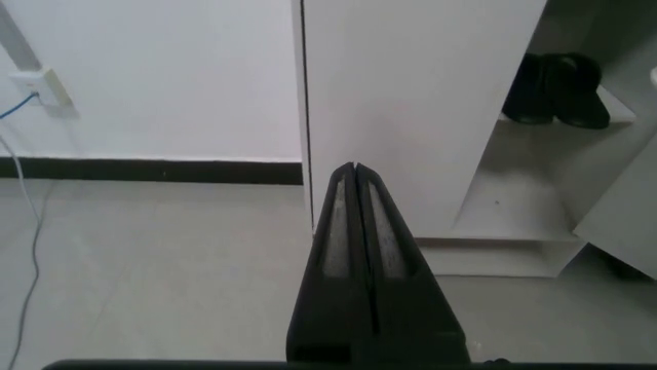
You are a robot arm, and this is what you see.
distance from camera to the point at (373, 28)? -> That's 0.382 m.
distance from camera to the point at (436, 230)? -> That's 0.656 m.
distance from camera to the point at (199, 175)? -> That's 0.947 m.
distance from camera to the point at (462, 247)? -> That's 0.811 m.
distance from camera to the point at (75, 340)? -> That's 0.681 m.
distance from camera to the point at (130, 245)? -> That's 0.832 m.
